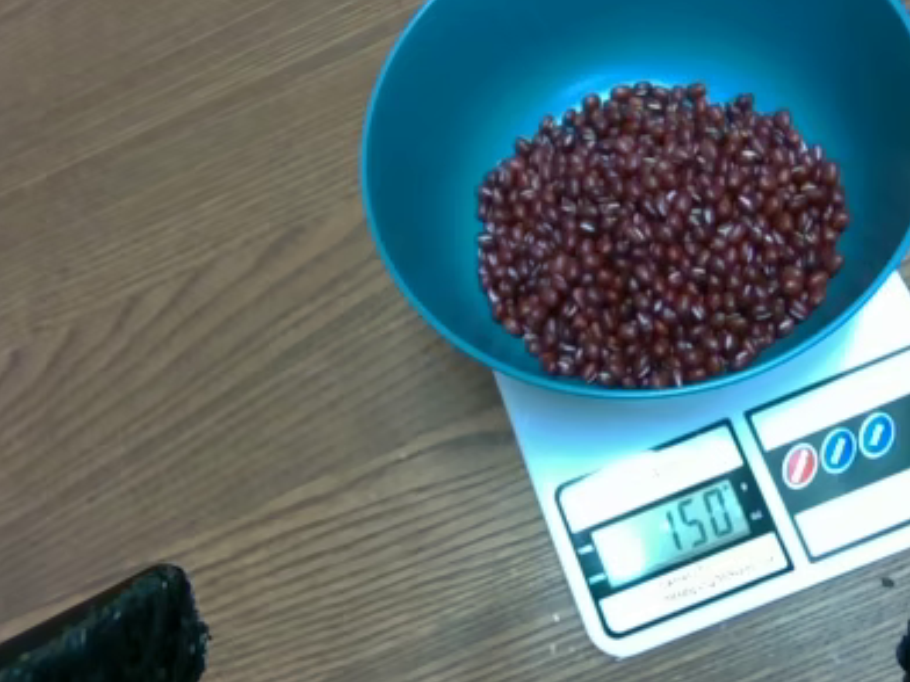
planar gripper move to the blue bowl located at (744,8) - Right 61 mm; up 63 mm
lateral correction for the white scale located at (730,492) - Right
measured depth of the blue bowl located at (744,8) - 263 mm
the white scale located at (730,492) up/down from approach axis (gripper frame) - Down 90 mm
